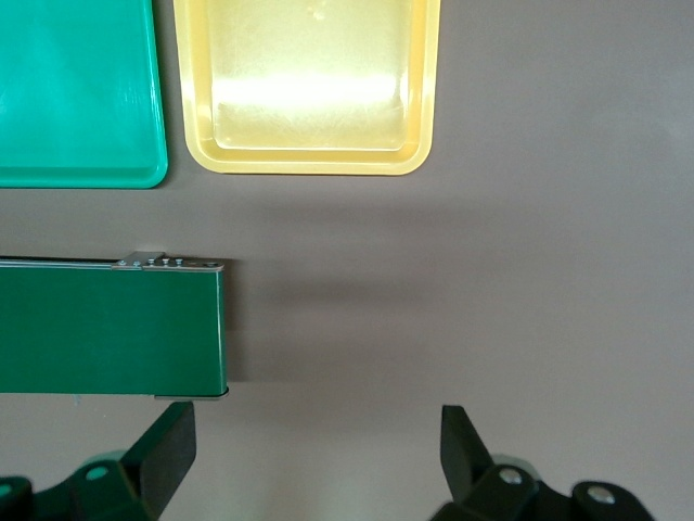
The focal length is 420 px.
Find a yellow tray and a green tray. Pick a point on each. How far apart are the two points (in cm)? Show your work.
Yellow tray: at (309, 87), depth ≈ 46.1 cm
Green tray: at (76, 98), depth ≈ 45.4 cm
Gap across the image ≈ 25.5 cm
Depth gap = 46.1 - 45.4 = 0.7 cm
Straight-line distance = sqrt(gap across the image^2 + depth gap^2) = sqrt(25.5^2 + 0.7^2) = 25.5 cm
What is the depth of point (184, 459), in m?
0.14
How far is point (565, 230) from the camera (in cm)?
51.7
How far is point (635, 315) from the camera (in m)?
0.55
